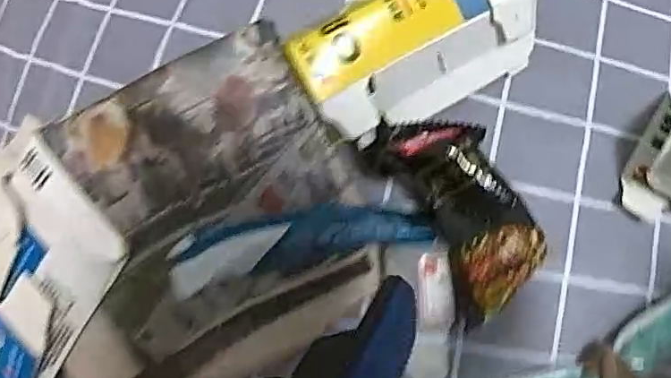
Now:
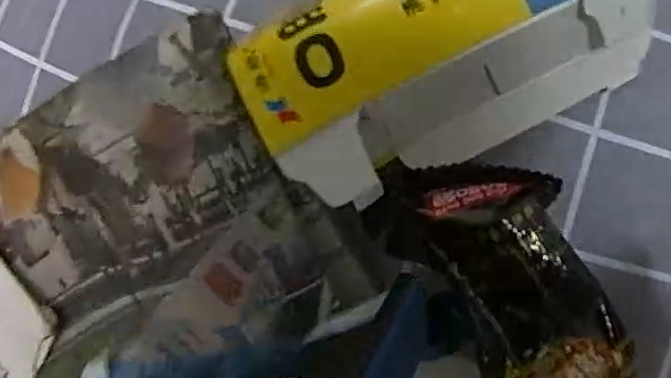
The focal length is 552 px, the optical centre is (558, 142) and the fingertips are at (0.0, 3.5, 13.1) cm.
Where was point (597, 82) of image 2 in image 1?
[502, 69]
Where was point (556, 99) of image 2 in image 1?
[477, 80]
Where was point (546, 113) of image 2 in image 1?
[470, 89]
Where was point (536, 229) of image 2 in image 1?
[474, 155]
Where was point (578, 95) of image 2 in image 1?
[490, 77]
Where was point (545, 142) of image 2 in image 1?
[471, 109]
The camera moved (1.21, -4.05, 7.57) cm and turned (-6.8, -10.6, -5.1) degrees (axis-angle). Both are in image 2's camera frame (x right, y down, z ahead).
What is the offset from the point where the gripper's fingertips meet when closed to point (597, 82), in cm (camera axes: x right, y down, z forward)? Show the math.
Match in image 1: (502, 69)
Lens distortion: small
Corrected for the turn = (502, 69) rotated by (6.8, 10.6, 5.1) degrees = (614, 1)
Disparity in y = 1 − 82 = -81 px
Pixels from centre = 1 − 142 = -141 px
Depth = (focal length × move down − pixels from centre × move ahead) / disparity = (552 × (-4.05) − (-141) × 7.57) / (-81) = (-2235.6 − (-1067.37)) / (-81) = -1168.23 / (-81) = 14.4 cm
Right of the camera = (x − centre x) × depth / focal length = (597 − 558) × 14.4 / 552 = 1.0 cm
Down from the camera = (y − centre y) × depth / focal length = (82 − 142) × 14.4 / 552 = -1.6 cm
Offset = (right, down, depth) − fingertips = (1.0, -1.6, 14.4) − (0.0, 3.5, 13.1) = (1.0, -5.1, 1.3) cm
Between the fingers? no
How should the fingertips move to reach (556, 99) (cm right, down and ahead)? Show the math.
Match in image 1: (477, 80)
Lens distortion: small
Corrected for the turn = (477, 80) rotated by (6.8, 10.6, 5.1) degrees = (588, 11)
Disparity in y = 11 − 99 = -88 px
Pixels from centre = 11 − 142 = -131 px
Depth = (focal length × move down − pixels from centre × move ahead) / disparity = (552 × (-4.05) − (-131) × 7.57) / (-88) = (-2235.6 − (-991.67)) / (-88) = -1243.93 / (-88) = 14.1 cm
Right of the camera = (x − centre x) × depth / focal length = (556 − 558) × 14.1 / 552 = -0.1 cm
Down from the camera = (y − centre y) × depth / focal length = (99 − 142) × 14.1 / 552 = -1.1 cm
Offset = (right, down, depth) − fingertips = (-0.1, -1.1, 14.1) − (0.0, 3.5, 13.1) = (-0.1, -4.6, 1.0) cm
Between the fingers? no
